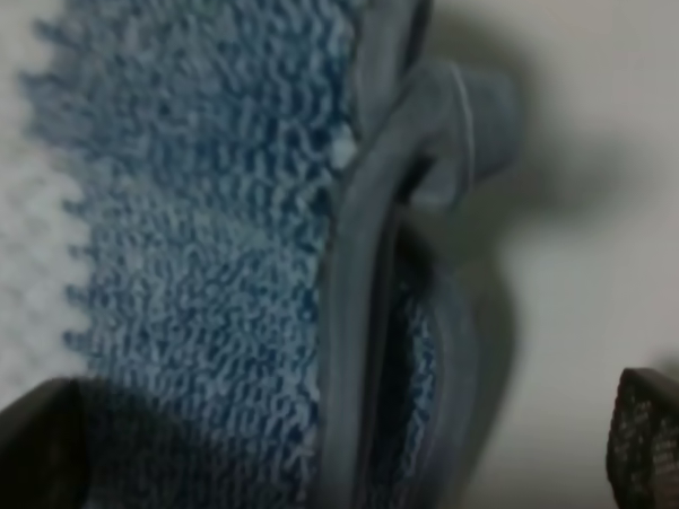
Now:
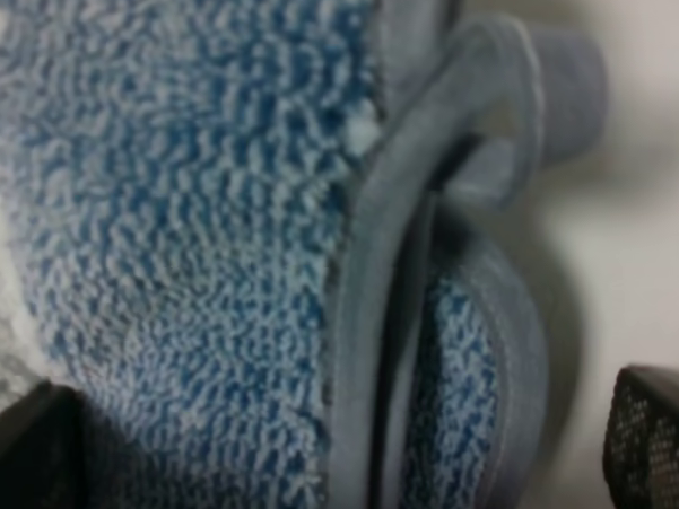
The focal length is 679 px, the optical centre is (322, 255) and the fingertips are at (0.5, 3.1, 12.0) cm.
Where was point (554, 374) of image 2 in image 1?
[481, 381]
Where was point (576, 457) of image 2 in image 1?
[496, 465]
